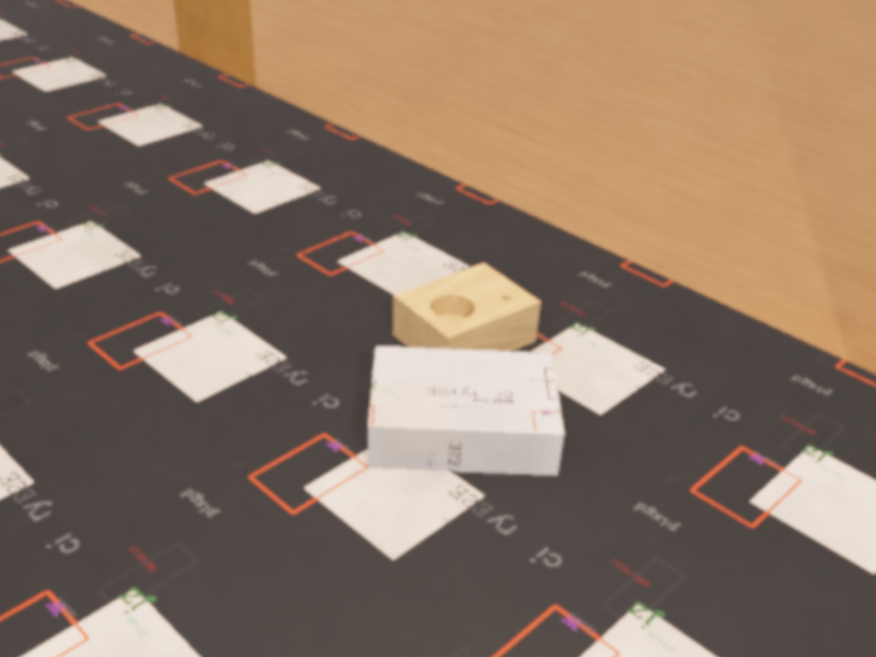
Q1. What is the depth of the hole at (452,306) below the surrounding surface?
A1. 1.5 cm.

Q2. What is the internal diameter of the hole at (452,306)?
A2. 2.9 cm.

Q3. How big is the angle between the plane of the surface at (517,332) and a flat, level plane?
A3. 90 degrees.

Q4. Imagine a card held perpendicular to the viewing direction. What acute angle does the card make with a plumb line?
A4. 34 degrees.

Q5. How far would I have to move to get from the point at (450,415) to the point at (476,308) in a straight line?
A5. 11.1 cm.

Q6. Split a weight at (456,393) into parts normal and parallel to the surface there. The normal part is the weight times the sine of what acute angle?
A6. 90 degrees.

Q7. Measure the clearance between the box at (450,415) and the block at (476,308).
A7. 1.2 cm.

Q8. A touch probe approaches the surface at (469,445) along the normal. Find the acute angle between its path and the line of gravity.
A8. 90 degrees.

